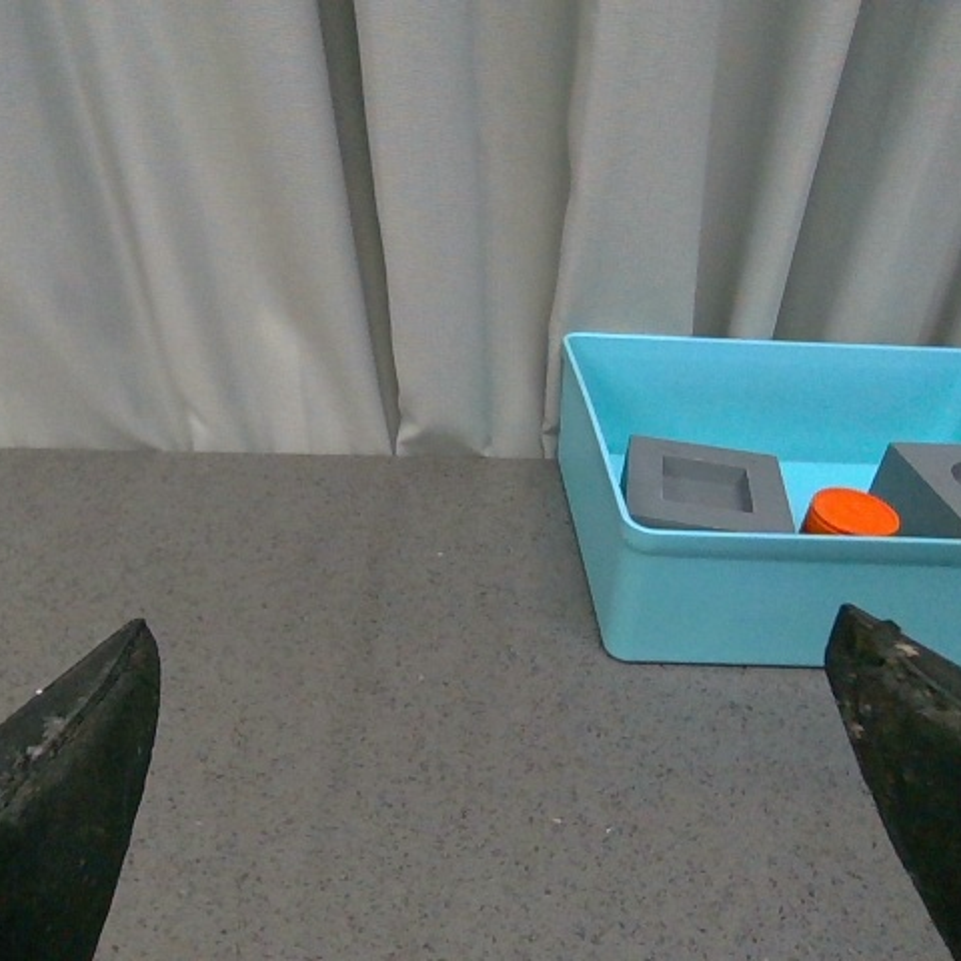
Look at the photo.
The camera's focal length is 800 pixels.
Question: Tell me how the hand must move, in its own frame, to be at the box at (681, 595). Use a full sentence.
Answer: Shift 14 centimetres to the right, 19 centimetres down and 26 centimetres forward.

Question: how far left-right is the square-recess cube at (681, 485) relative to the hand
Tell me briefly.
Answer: 16 centimetres to the right, approximately.

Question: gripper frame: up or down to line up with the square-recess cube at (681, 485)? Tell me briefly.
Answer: The gripper should go down.

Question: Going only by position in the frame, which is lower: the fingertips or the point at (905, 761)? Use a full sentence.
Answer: In the frame, the point at (905, 761) appears lower than the fingertips.

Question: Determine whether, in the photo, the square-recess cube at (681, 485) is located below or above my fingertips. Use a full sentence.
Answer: The square-recess cube at (681, 485) appears above the fingertips in the photo.

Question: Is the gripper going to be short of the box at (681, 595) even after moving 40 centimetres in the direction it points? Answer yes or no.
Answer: No

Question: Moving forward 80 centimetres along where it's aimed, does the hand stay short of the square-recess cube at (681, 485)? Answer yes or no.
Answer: No

